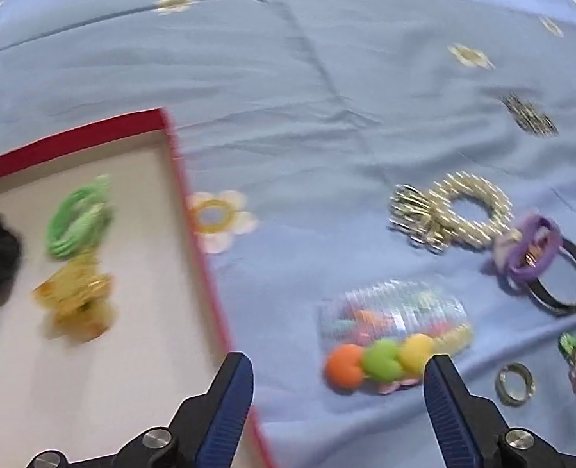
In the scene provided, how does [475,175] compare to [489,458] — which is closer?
[489,458]

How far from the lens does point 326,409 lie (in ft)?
0.546

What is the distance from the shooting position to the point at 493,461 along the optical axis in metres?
0.062

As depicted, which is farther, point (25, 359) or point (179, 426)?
point (25, 359)

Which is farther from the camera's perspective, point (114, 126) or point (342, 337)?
point (114, 126)

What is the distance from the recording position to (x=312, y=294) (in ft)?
0.664

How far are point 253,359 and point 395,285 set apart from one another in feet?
0.284

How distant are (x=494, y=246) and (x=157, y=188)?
0.701 ft

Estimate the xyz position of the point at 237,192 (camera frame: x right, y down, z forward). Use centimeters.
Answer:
(-3.1, -2.5, 23.9)

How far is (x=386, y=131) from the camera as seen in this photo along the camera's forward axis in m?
0.283

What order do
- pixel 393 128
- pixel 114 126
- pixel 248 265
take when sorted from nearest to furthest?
pixel 248 265 < pixel 114 126 < pixel 393 128

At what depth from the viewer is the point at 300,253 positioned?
217mm

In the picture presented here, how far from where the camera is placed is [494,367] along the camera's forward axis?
179 millimetres

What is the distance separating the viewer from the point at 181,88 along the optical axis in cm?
29.5

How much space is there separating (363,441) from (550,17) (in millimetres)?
749

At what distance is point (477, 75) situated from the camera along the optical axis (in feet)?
1.149

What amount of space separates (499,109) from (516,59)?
0.138 m

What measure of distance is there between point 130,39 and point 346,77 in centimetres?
21.5

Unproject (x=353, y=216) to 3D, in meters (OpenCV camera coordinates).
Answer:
(0.039, -0.011, 0.235)

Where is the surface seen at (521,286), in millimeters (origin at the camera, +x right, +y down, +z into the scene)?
(143, 31, 212)

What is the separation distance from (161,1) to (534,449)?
48.8 centimetres

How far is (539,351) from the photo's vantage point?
185 mm

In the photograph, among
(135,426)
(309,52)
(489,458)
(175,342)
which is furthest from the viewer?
(309,52)
